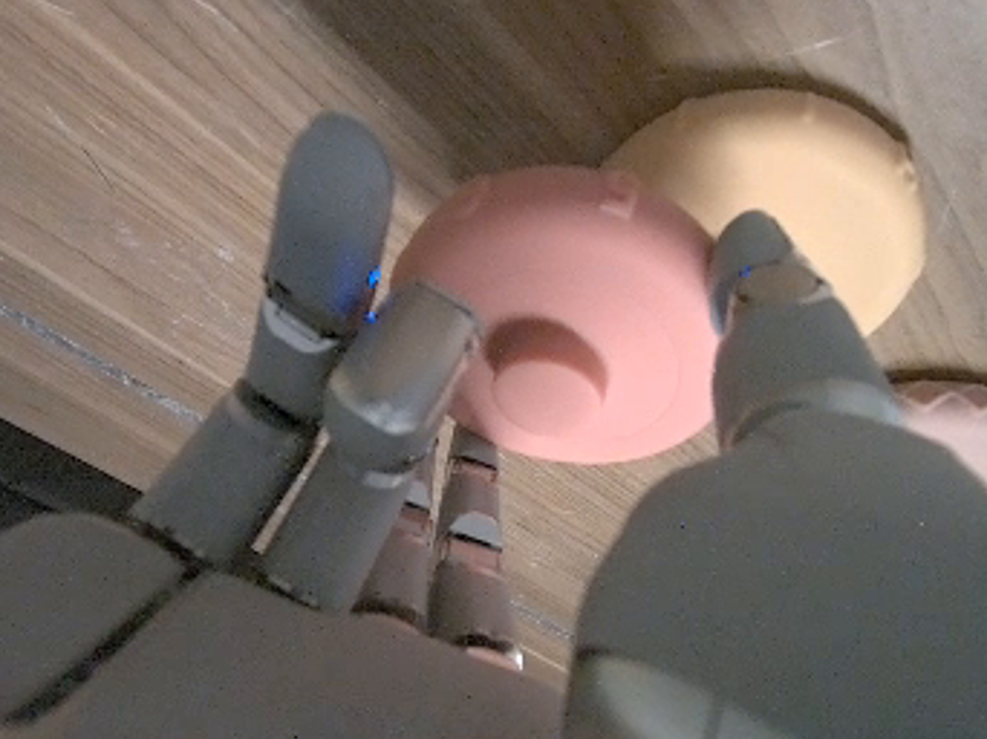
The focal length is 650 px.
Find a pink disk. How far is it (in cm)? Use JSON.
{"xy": [567, 347], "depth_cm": 13.1}
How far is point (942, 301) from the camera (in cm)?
19.4
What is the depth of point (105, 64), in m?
0.222
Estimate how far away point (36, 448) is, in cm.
61.4
